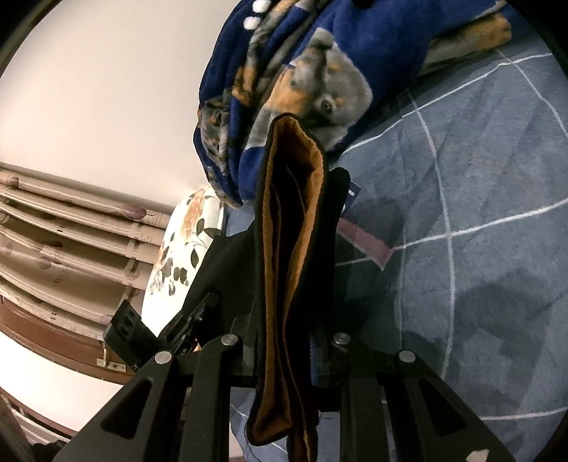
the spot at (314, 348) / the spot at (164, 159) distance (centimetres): 76.6
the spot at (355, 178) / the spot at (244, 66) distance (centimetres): 18.9
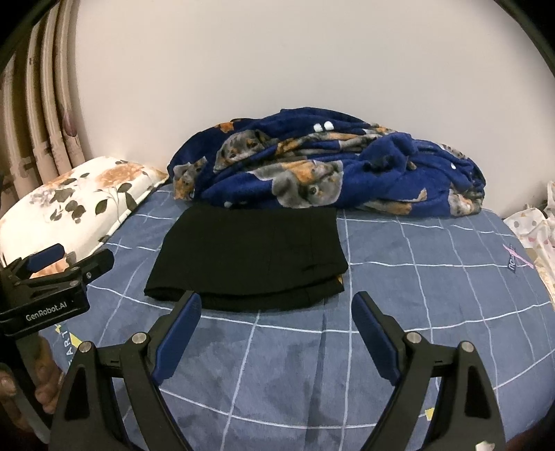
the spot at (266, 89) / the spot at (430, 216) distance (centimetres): 53.2
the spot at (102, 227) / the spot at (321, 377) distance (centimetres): 60.2
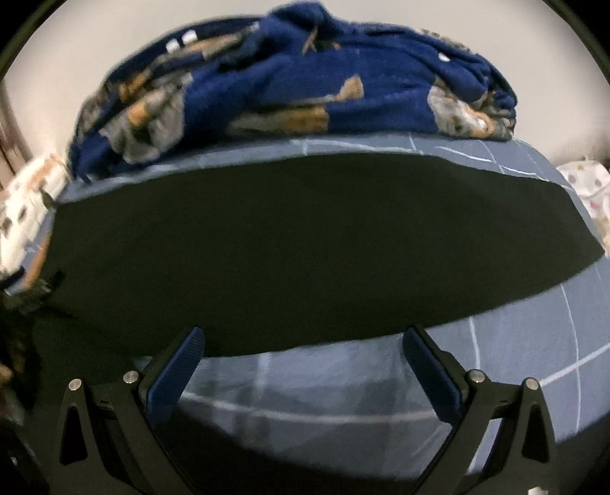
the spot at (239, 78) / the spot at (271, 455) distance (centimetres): 27.8
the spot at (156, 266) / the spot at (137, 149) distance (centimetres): 16.6
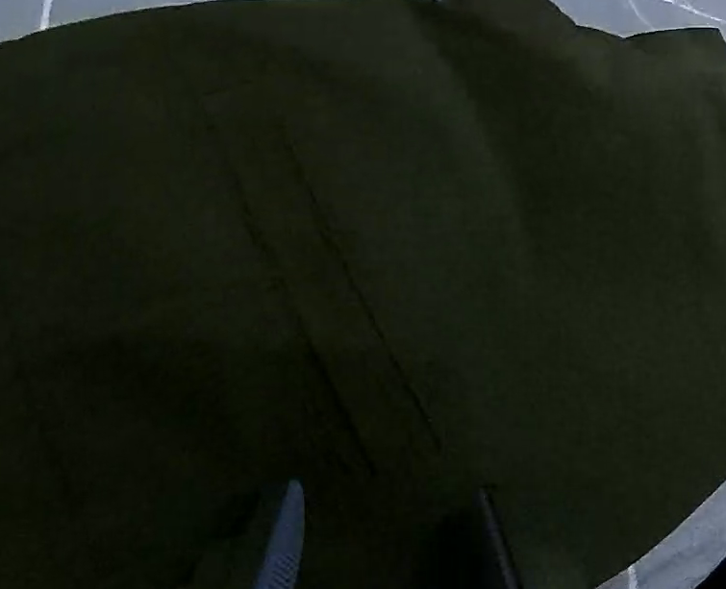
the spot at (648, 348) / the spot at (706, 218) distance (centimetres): 8.2
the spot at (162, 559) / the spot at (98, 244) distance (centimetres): 7.2
